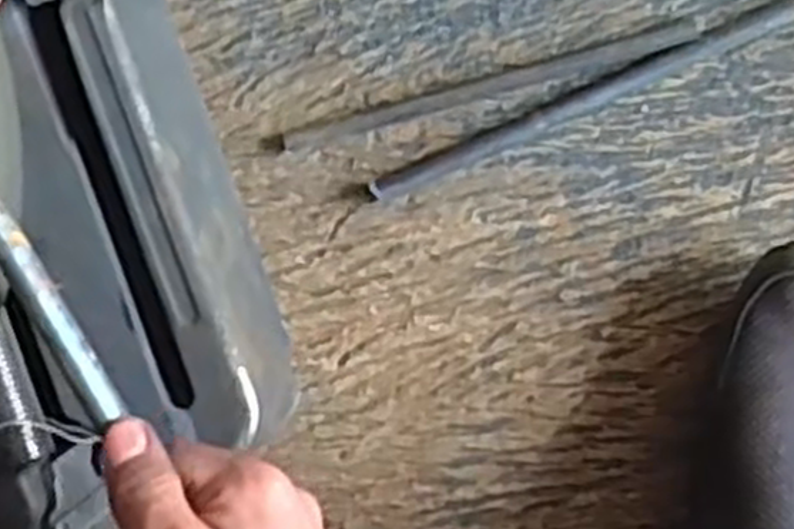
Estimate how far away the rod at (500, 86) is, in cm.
54.7
